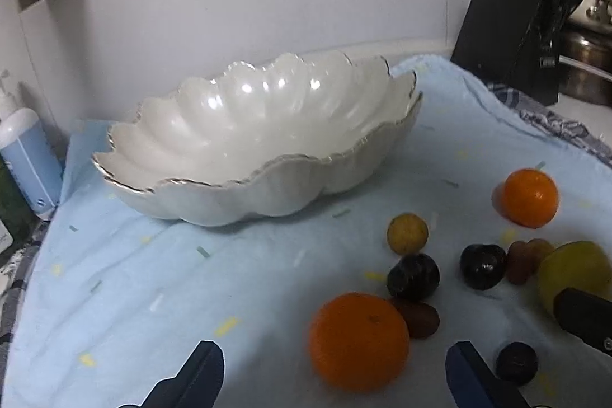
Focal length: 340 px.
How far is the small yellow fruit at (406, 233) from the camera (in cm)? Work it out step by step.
True size ≈ 2.7 cm
Edges: (386, 239), (428, 227)
Size in the image = √((428 - 386)² + (239 - 227)²) = 44 px
Depth = focal length × true size / size in the image = 340 × 2.7 / 44 = 20.9 cm
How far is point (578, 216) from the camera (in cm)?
21.9
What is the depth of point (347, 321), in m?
0.142
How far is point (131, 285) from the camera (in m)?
0.209
